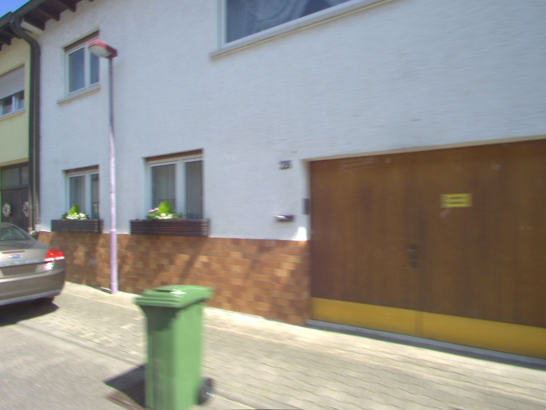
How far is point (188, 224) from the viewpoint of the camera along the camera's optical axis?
541 centimetres

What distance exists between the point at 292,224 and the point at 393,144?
5.31ft

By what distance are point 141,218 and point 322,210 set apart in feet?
11.7

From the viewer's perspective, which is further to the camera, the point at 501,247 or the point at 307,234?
the point at 307,234

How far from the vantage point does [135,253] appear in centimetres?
632

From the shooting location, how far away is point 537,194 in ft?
11.7

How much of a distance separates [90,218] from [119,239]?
4.18 ft

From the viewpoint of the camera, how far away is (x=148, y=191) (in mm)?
6388

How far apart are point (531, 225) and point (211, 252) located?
13.5 feet

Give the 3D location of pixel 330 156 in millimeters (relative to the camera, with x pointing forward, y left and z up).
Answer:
(4423, -746, 608)

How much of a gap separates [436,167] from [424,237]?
2.67 feet

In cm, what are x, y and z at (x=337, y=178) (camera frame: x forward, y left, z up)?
(464, -88, 35)

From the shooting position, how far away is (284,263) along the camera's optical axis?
184 inches

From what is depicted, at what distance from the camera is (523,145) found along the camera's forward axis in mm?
3635

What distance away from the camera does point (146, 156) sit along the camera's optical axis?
20.6 feet

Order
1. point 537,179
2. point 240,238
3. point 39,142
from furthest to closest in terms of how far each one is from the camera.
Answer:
1. point 39,142
2. point 240,238
3. point 537,179

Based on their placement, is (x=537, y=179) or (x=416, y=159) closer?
(x=537, y=179)

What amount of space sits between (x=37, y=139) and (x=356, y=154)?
8.07 m

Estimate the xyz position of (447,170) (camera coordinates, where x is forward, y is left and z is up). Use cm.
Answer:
(397, -203, 38)

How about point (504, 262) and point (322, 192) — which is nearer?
point (504, 262)

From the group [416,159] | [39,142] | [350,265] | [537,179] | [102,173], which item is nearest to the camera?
[537,179]

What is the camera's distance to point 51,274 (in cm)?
497

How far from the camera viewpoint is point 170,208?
5851 mm
